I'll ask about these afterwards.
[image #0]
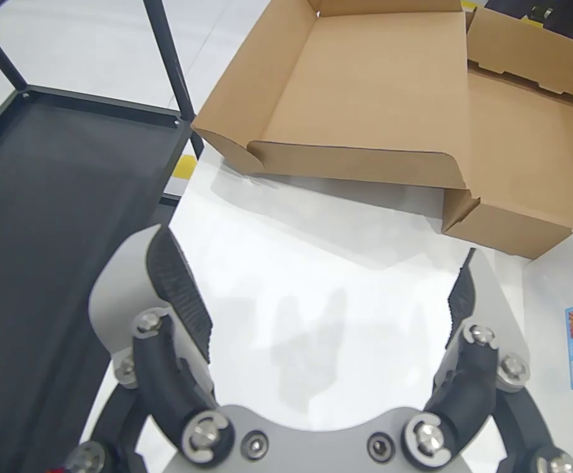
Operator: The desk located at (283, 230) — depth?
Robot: 29.7 cm.
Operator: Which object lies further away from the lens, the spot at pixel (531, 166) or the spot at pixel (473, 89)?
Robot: The spot at pixel (473, 89).
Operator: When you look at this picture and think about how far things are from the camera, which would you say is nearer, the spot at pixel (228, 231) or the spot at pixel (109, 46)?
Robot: The spot at pixel (228, 231).
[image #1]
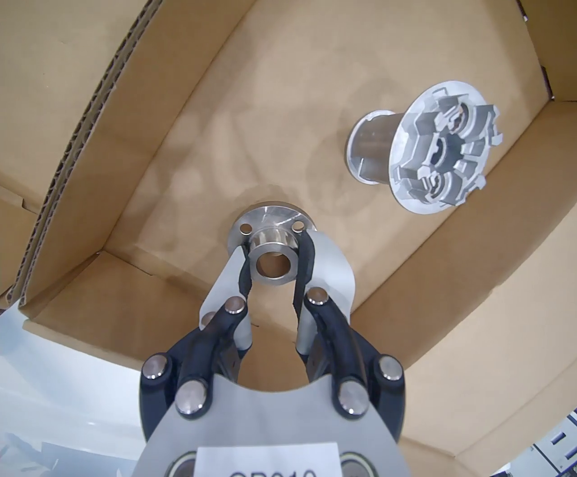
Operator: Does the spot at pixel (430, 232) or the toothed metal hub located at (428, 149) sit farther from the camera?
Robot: The spot at pixel (430, 232).
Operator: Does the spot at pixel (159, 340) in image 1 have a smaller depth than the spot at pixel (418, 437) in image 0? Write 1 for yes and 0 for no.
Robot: 0
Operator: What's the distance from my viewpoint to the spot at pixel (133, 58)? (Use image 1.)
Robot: 6.1 cm.
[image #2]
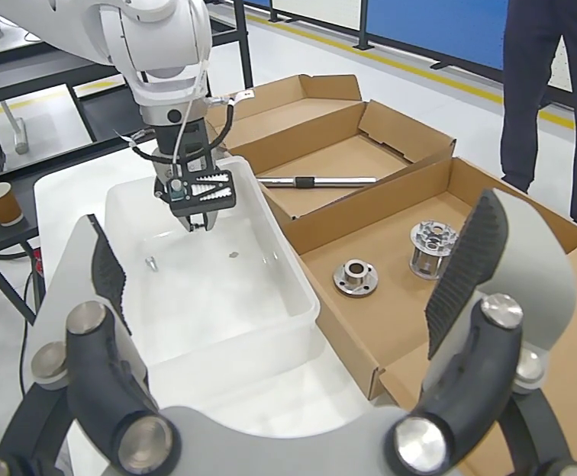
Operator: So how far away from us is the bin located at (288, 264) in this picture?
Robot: 39.3 cm.
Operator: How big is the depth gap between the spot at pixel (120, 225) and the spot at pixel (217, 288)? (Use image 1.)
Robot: 4.7 cm.
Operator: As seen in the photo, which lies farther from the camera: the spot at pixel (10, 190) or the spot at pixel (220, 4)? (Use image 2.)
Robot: The spot at pixel (220, 4).
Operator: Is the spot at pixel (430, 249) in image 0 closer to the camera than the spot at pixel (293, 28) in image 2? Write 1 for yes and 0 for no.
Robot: 1
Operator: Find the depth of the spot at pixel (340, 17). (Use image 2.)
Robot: 271.4 cm.
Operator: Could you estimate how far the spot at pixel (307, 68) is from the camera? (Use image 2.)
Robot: 251.3 cm.
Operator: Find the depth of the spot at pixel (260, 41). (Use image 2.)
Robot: 306.4 cm.
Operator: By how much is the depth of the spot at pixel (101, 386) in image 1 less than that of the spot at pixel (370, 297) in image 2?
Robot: 27.0 cm.
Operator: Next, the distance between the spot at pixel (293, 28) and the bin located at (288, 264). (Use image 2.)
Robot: 353.9 cm.
